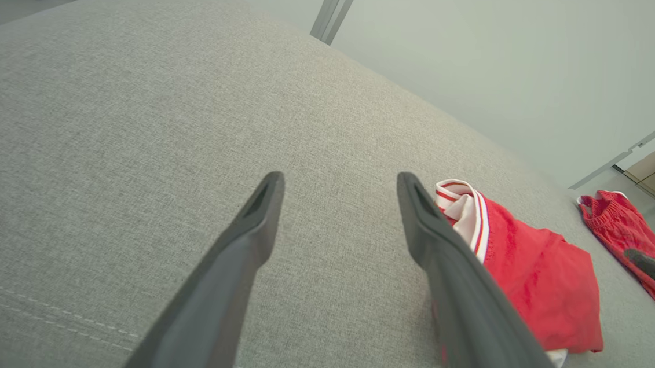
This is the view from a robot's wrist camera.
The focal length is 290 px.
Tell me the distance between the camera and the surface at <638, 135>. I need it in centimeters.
72 cm.
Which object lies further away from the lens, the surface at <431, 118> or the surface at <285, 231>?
The surface at <431, 118> is further.
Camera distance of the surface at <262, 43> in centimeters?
Roughly 34 cm from the viewpoint.
